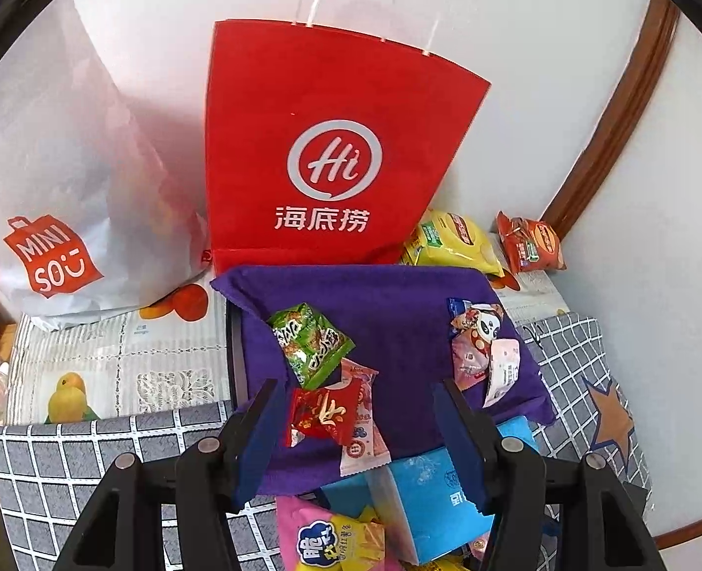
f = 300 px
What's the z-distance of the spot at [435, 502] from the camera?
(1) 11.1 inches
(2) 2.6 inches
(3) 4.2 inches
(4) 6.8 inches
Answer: 4
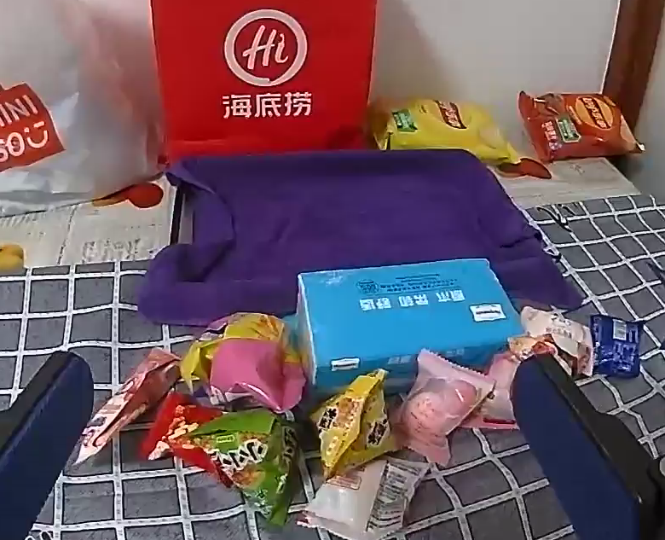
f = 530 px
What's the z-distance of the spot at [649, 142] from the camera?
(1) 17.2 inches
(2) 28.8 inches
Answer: 2
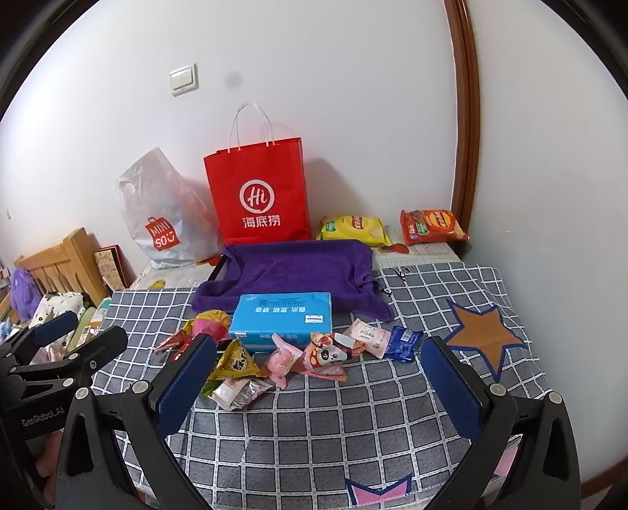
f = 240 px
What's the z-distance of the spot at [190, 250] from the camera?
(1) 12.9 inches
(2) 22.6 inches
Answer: 2
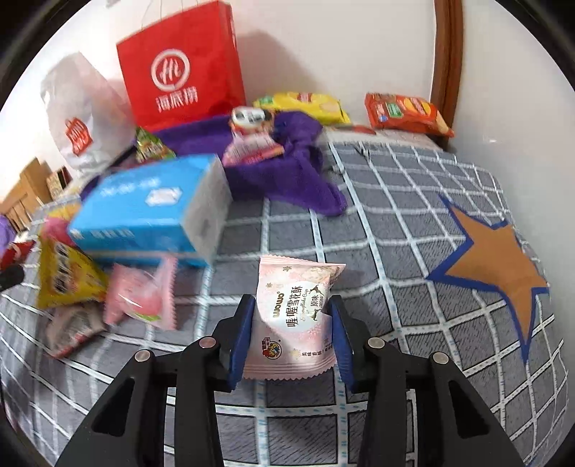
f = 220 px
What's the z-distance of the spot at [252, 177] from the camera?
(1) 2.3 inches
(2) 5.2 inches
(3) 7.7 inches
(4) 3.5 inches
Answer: 3
